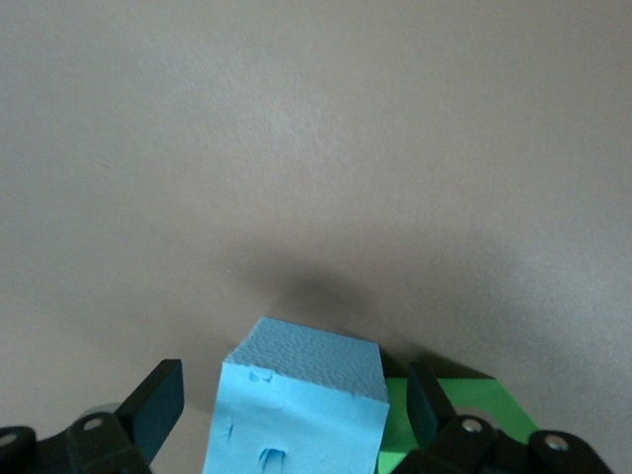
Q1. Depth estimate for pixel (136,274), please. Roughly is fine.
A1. Its depth is about 19 centimetres.

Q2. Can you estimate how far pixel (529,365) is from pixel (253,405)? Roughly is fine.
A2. Approximately 13 centimetres.

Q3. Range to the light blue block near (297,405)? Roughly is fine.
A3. That's 13 centimetres.

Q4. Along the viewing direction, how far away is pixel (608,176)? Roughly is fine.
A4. Somewhere near 17 centimetres.

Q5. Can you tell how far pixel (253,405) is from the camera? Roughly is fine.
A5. Approximately 13 centimetres.

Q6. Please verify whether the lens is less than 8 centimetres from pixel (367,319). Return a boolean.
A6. false

